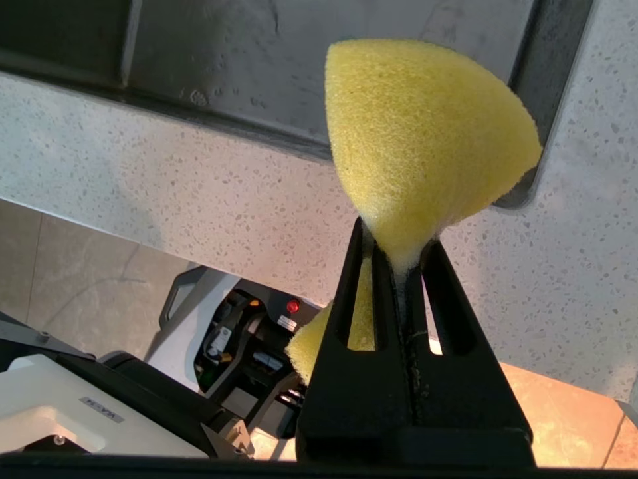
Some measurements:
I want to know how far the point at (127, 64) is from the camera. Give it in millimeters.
554
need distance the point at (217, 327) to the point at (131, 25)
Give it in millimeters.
745
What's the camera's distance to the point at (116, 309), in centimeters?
147.6
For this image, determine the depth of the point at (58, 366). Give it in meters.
0.417
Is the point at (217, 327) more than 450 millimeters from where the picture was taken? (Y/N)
Y
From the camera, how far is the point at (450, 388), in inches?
3.1
